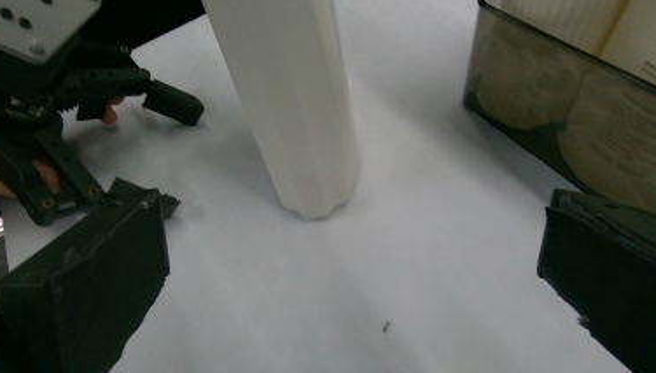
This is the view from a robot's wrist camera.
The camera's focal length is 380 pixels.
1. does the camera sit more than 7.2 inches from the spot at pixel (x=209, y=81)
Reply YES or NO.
YES
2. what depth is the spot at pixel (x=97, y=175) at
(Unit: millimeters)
about 275 millimeters
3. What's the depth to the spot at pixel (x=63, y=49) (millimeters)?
about 190 millimeters
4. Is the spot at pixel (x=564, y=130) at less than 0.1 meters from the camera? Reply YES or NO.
NO
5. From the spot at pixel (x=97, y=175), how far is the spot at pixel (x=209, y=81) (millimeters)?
about 115 millimeters
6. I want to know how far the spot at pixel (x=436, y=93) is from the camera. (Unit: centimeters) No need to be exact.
about 27 centimeters
